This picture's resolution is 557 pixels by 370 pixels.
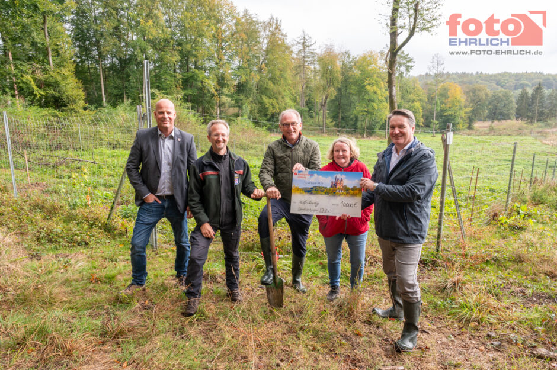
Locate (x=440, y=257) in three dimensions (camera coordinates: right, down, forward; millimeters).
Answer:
(2397, 1069, 4527)

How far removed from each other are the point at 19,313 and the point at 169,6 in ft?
119

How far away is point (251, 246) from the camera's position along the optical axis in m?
4.84

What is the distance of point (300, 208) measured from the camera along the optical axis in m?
3.15

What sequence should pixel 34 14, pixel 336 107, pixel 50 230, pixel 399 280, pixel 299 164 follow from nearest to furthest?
1. pixel 399 280
2. pixel 299 164
3. pixel 50 230
4. pixel 34 14
5. pixel 336 107

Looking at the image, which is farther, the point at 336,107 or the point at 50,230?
the point at 336,107

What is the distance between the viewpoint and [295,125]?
323 cm

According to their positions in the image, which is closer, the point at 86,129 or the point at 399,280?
the point at 399,280

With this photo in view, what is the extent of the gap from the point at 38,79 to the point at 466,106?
68.1m

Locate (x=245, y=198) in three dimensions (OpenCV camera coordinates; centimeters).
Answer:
(-81, 33, 741)

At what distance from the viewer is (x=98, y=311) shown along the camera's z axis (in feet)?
9.95

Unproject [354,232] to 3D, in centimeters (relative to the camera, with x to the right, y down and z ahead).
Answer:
(77, 48, 311)

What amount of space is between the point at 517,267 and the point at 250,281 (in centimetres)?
381

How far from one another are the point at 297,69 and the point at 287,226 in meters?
37.9

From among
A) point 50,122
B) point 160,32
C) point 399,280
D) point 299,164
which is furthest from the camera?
point 160,32

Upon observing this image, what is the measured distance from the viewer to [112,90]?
106ft

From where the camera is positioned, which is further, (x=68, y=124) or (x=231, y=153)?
(x=68, y=124)

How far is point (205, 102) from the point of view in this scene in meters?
32.9

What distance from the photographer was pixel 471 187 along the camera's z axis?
10312 mm

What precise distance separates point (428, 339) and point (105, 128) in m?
7.50

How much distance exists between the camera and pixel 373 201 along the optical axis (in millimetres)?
3004

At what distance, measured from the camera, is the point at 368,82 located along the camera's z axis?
1578 inches

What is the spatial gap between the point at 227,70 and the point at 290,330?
32.3m
